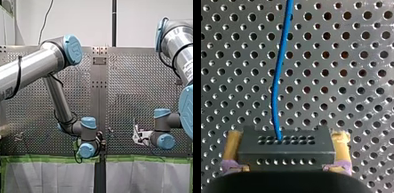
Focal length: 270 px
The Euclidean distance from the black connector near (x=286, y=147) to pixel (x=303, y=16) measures 197 millimeters.
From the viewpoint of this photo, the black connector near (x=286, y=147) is 120 millimeters away.
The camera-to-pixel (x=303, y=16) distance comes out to 285 millimeters.
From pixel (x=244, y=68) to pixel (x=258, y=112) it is 55 millimeters.
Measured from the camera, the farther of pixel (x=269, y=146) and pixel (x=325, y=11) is pixel (x=325, y=11).
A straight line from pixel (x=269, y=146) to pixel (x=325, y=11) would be 200 millimeters long.
